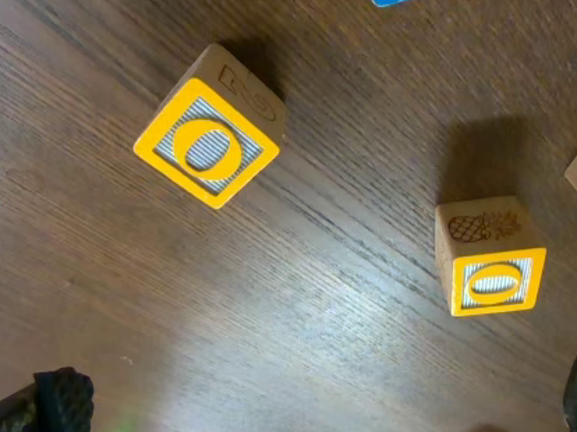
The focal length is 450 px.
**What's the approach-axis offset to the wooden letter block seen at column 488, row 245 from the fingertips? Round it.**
Along the tool axis, the wooden letter block seen at column 488, row 245 sits beyond the tool tip by 6 centimeters.

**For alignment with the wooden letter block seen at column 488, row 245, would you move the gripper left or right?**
In this image, the wooden letter block seen at column 488, row 245 sits on the gripper's right.

